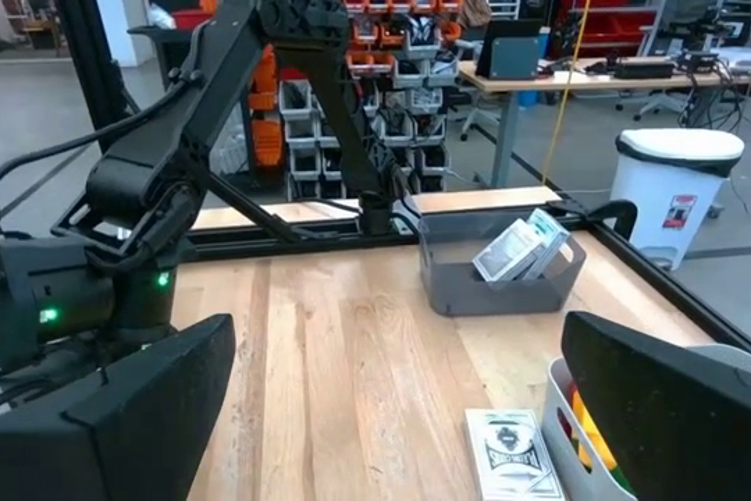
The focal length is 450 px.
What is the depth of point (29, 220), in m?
2.566
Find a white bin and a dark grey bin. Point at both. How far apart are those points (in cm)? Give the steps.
White bin: at (677, 162), depth ≈ 181.3 cm
Dark grey bin: at (455, 234), depth ≈ 72.5 cm
Offset in the image plane ≈ 120.3 cm
Depth offset = 181.3 - 72.5 = 108.8 cm
Distance = sqrt(offset in the image plane^2 + depth offset^2) = sqrt(120.3^2 + 108.8^2) = 162.2 cm
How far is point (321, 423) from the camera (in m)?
0.448
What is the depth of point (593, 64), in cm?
234.4
